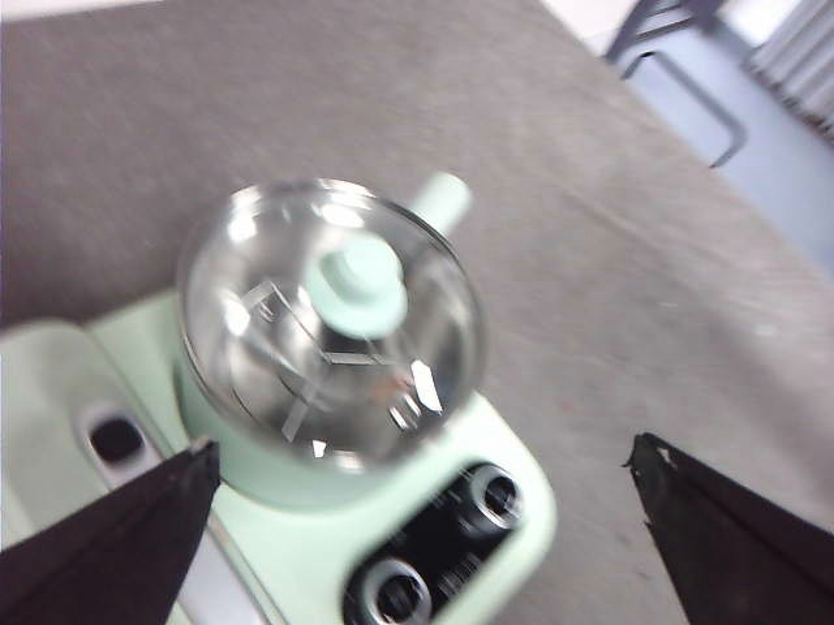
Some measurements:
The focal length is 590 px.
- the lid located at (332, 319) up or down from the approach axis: Down.
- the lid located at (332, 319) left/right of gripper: Left.
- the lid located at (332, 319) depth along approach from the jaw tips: 15.2 centimetres.
